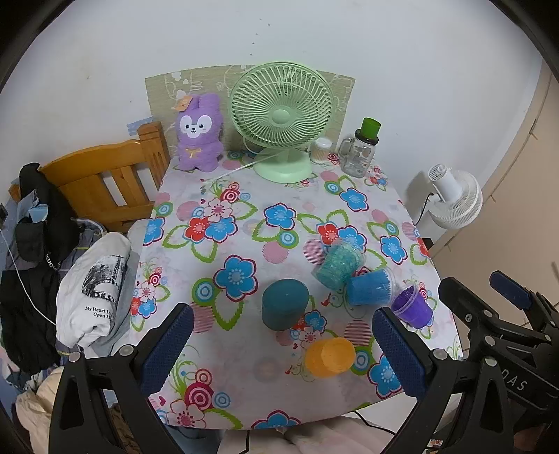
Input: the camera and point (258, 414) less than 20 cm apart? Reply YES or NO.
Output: NO
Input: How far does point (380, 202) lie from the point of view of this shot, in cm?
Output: I'd estimate 56.9 cm.
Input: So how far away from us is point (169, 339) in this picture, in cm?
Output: About 8.5 cm from the camera.
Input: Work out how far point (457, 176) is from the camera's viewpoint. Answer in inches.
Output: It's roughly 25.6 in from the lens.
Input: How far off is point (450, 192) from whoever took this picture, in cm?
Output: Roughly 64.8 cm.
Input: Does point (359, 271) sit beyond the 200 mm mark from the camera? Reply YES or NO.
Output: YES
